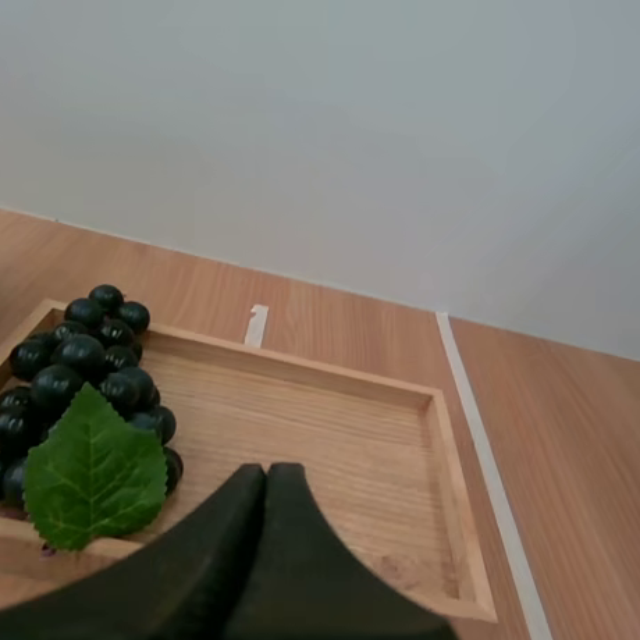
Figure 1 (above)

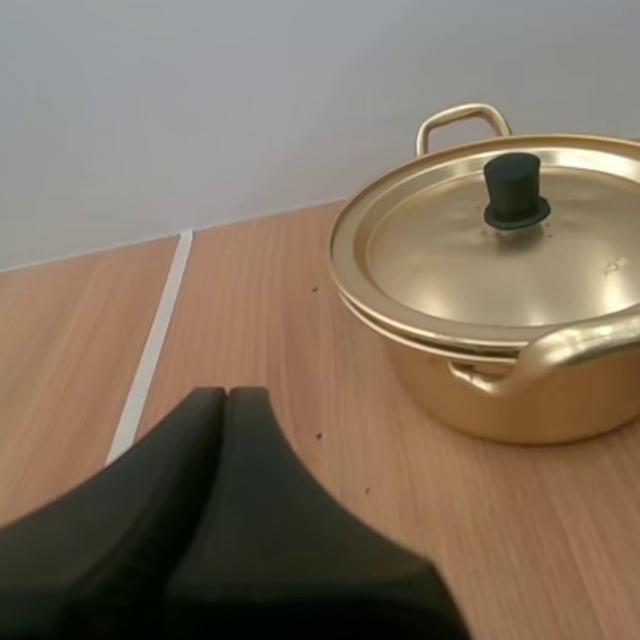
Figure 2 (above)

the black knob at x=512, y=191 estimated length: 3.2 centimetres.
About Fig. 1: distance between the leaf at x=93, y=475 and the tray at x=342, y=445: 14.8 centimetres.
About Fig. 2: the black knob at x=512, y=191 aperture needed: 2.0 centimetres.
